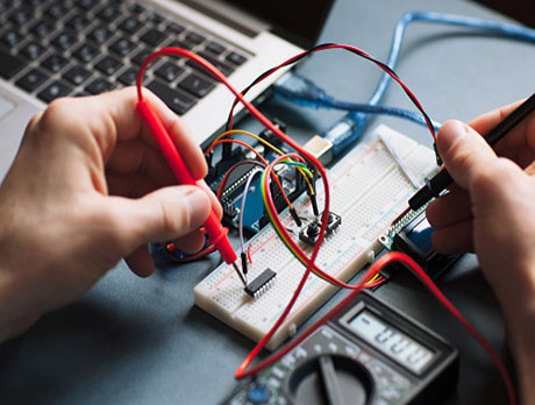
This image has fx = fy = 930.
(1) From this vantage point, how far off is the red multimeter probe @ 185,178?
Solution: Somewhere near 472mm.
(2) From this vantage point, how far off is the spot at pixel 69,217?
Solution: Somewhere near 436mm.
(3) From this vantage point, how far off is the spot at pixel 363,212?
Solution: Somewhere near 524mm.
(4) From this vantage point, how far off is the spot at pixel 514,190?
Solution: Somewhere near 435mm.
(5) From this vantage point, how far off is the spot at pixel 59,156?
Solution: Somewhere near 450mm.
